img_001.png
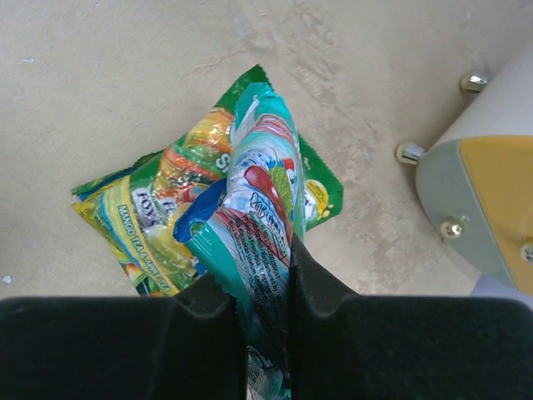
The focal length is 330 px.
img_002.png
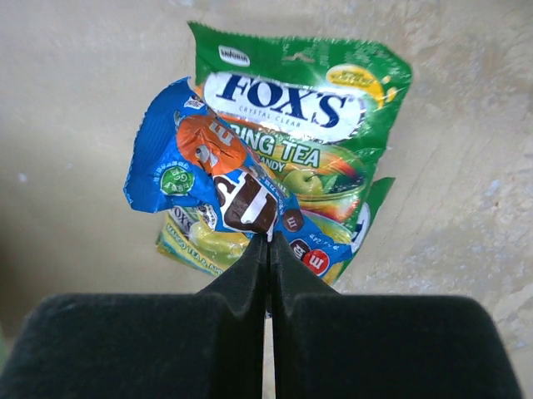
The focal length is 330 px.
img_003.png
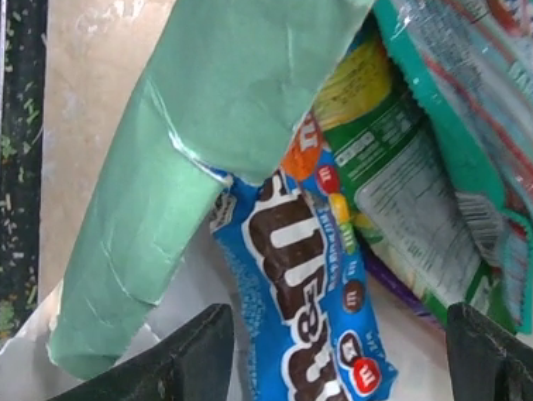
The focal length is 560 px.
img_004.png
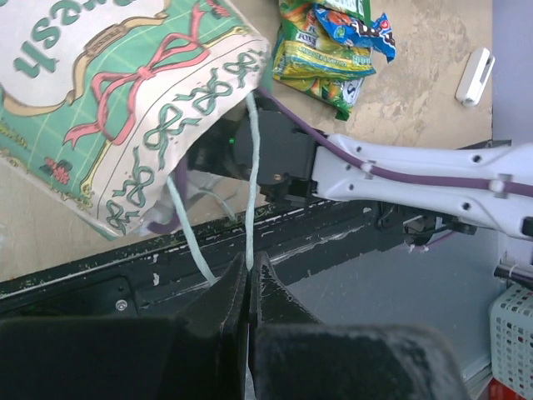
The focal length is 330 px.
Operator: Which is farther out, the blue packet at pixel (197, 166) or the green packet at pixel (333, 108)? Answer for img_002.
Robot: the green packet
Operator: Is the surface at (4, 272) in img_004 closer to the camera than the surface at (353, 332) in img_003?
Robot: nope
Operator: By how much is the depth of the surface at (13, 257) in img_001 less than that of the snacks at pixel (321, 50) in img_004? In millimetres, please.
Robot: 167 mm
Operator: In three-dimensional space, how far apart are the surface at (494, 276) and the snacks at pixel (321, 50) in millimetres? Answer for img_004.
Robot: approx. 696 mm
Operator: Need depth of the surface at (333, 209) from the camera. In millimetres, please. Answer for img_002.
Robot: approx. 180 mm
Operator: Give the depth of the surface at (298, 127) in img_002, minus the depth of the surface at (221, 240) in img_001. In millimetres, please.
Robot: 86 mm
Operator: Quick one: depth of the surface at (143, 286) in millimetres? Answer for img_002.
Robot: approx. 272 mm
